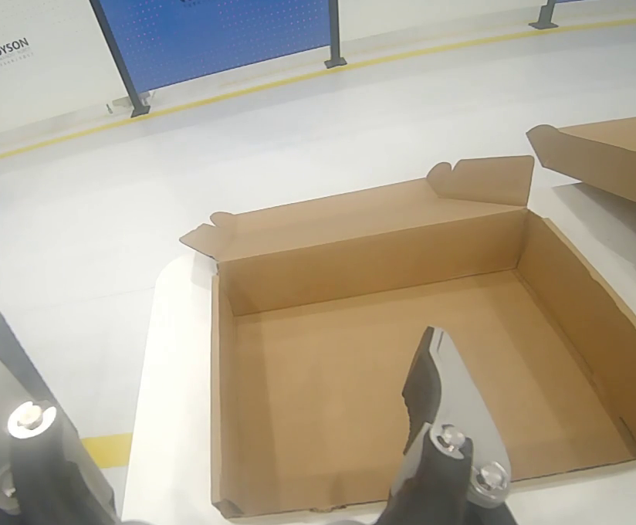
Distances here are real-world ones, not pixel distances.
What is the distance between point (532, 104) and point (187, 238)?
234.8cm

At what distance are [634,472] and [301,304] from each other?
0.992 feet

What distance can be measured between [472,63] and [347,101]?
2.821 ft

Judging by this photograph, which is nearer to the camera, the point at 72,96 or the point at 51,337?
the point at 51,337

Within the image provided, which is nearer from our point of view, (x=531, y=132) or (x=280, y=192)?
(x=531, y=132)

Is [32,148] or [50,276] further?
[32,148]

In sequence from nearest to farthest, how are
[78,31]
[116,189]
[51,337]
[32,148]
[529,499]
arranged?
[529,499] → [51,337] → [116,189] → [78,31] → [32,148]

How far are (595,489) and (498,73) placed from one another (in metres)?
2.747

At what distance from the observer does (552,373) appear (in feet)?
1.102

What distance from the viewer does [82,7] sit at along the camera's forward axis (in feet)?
7.568

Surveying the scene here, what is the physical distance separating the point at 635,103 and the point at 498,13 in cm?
131.3

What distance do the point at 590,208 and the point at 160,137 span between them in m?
2.560

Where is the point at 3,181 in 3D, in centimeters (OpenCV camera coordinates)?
(-224.3, -61.9, 233.4)

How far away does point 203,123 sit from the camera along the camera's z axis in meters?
2.552

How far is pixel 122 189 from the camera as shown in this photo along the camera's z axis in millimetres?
2064

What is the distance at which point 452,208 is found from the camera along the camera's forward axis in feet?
1.500

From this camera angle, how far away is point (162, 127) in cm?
259.8

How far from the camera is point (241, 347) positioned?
370 millimetres

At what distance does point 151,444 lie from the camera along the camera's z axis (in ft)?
0.965

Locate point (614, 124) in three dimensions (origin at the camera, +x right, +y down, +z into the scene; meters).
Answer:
(0.395, -0.183, 0.568)

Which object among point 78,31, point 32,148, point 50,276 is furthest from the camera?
point 32,148

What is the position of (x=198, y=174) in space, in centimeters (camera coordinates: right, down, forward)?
(-67.1, -50.5, 208.5)

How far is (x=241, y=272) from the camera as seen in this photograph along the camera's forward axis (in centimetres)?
38.1
